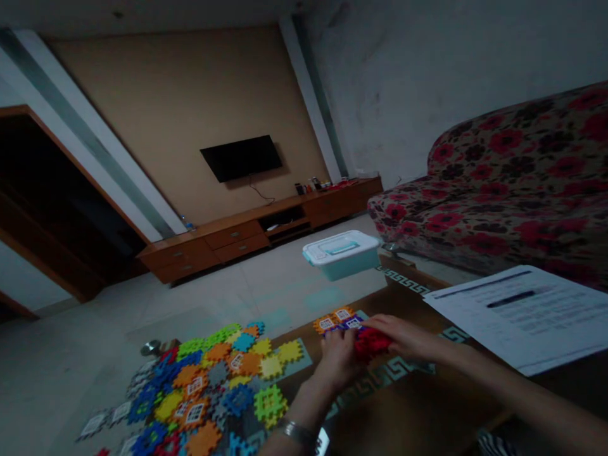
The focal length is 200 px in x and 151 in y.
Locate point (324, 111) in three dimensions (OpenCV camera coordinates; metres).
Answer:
(0.224, -1.697, 2.162)

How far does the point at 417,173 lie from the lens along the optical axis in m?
2.08

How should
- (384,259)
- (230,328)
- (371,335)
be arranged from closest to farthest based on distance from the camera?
1. (371,335)
2. (230,328)
3. (384,259)

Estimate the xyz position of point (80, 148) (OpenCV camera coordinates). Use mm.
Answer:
(-1723, -819, 1428)

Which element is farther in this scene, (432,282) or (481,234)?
(481,234)

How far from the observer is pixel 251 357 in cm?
48.0

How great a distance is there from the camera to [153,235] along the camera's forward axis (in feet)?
6.38

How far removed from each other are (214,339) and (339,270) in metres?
0.45

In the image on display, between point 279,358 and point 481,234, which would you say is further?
point 481,234

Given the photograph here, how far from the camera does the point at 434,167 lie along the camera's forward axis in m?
1.50

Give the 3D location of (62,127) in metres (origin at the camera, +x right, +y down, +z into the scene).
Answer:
(-1.759, -0.969, 1.337)

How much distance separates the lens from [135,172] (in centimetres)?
168.9

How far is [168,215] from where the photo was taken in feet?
6.44

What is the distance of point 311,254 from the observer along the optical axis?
71.6 cm

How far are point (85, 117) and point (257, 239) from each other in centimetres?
174.4

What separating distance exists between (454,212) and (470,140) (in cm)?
67.9

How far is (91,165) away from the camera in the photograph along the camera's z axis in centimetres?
153.6

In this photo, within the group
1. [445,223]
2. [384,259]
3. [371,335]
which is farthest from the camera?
[445,223]

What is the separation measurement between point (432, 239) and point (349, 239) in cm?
63.0

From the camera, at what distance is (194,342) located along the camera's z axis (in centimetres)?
58.1

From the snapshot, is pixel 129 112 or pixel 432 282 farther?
pixel 129 112

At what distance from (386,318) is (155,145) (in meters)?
2.37

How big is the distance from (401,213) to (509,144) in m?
0.73
